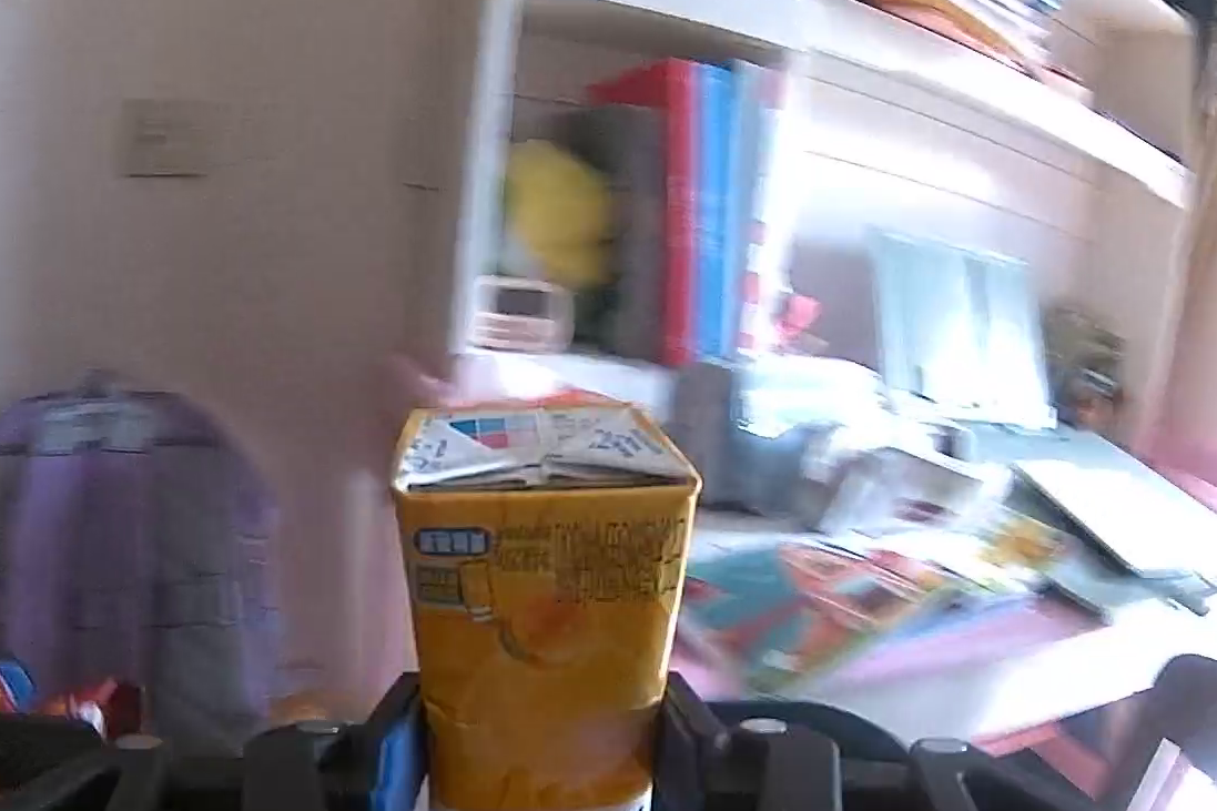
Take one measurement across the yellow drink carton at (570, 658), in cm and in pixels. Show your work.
Actual size ~ 3.3 cm
Edge pixels: (419, 669), (670, 651)
Size in the image = sqrt((670 - 419)**2 + (669 - 651)**2) = 252 px
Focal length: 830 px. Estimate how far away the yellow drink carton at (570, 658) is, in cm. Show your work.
Distance = focal length * actual size / size in the image = 830 * 3.3 / 252 = 10.9 cm
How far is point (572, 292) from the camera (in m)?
0.746
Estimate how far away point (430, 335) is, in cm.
79.2
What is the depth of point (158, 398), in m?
0.773
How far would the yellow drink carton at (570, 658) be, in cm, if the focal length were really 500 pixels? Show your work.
Distance = focal length * actual size / size in the image = 500 * 3.3 / 252 = 6.5 cm
